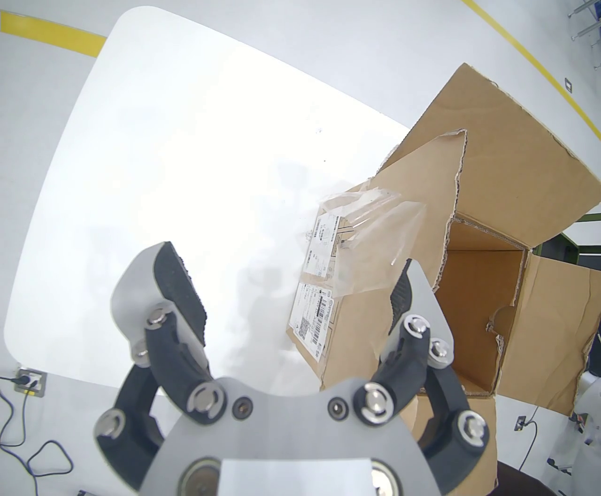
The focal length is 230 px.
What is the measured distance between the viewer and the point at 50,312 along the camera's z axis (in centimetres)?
30.0

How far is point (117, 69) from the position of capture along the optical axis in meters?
0.314

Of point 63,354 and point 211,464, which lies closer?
point 211,464

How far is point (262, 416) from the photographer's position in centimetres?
5.7

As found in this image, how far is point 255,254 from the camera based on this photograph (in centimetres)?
37.6

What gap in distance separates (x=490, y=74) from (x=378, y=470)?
2322mm

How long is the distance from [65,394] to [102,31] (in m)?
1.265

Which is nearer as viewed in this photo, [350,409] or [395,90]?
[350,409]

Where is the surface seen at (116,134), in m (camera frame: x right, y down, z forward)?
(-0.261, -0.173, 0.317)

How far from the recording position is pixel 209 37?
0.350 m

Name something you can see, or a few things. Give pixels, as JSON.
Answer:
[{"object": "loose clear plastic sleeve", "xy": [366, 235]}]

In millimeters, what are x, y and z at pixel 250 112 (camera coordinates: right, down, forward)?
(-69, -231, 370)

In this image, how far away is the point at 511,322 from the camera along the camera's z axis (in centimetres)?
33.3

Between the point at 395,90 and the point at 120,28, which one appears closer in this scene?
the point at 120,28

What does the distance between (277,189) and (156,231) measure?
7.97 inches

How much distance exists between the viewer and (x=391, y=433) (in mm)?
57

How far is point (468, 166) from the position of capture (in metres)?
0.228

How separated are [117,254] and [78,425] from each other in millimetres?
274
